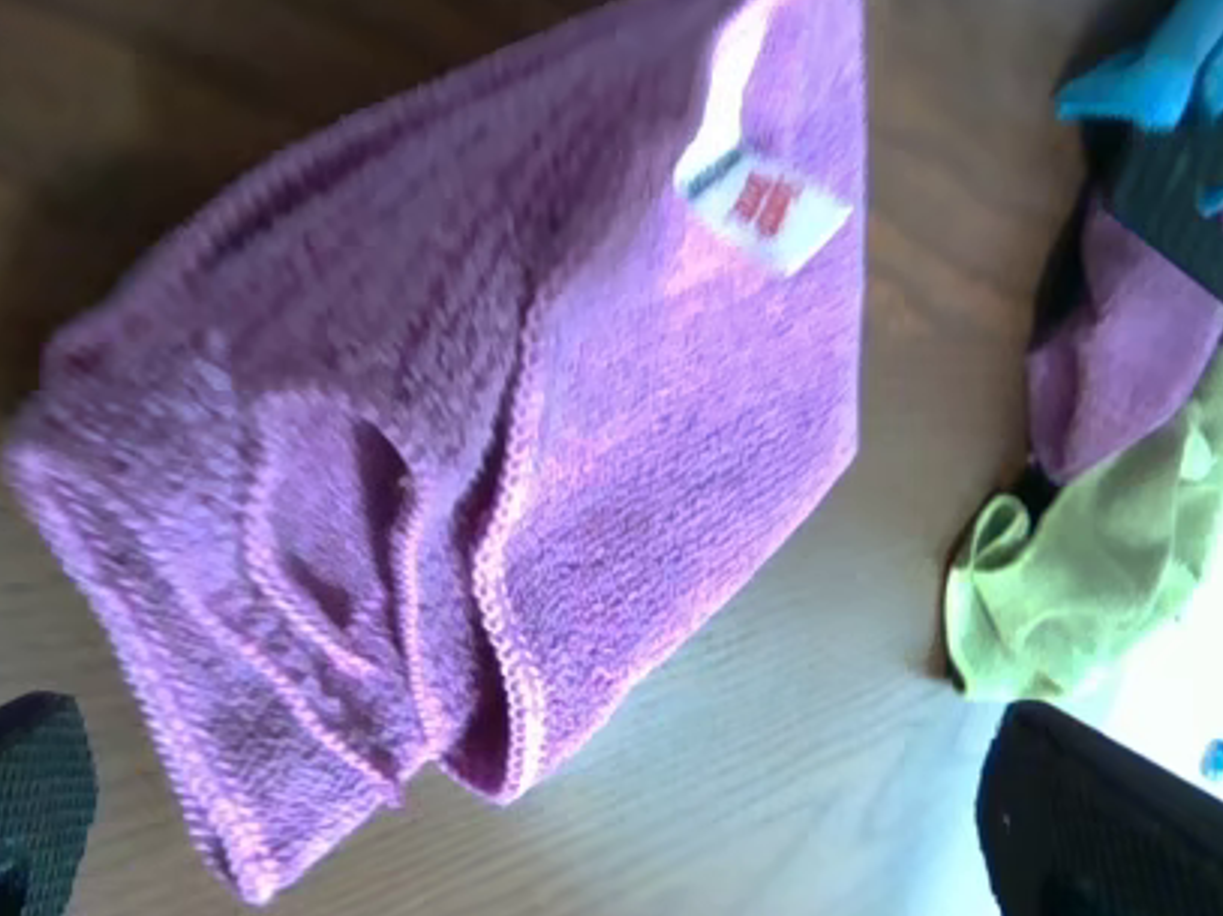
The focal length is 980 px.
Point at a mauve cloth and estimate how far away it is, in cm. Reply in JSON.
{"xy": [437, 427], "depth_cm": 10.3}
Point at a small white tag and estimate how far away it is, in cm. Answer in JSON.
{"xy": [770, 211], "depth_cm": 14.0}
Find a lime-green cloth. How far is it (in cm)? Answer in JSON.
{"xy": [1071, 584], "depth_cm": 42.0}
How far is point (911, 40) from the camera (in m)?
0.267
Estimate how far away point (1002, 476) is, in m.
0.435
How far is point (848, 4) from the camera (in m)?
0.166
